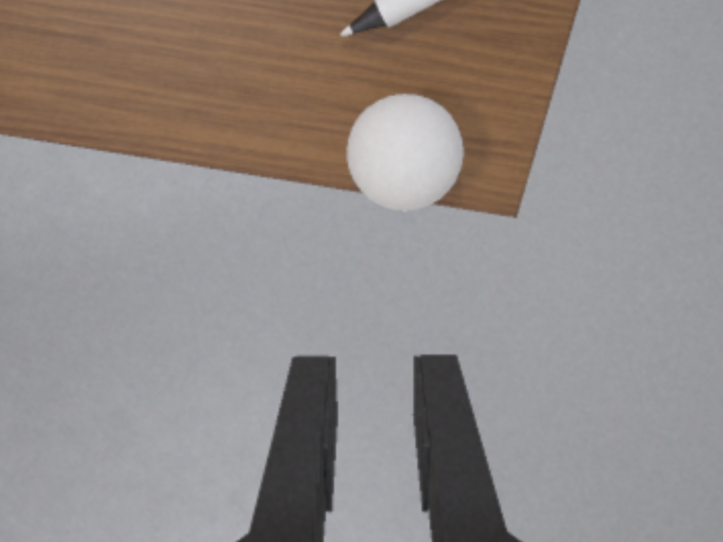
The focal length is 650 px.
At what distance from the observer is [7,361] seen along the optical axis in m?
1.336

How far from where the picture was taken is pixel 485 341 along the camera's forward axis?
1.282 m

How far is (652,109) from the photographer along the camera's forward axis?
104.5 centimetres

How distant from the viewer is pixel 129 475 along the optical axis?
4.872ft

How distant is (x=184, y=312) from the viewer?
4.154 ft

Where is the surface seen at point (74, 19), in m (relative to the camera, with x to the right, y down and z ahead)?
(-0.109, -0.095, 0.236)

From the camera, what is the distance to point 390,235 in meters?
1.172

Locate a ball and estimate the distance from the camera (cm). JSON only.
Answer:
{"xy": [404, 151], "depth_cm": 21.6}

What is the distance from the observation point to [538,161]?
109.5 cm

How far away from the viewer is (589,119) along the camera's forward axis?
3.464 feet
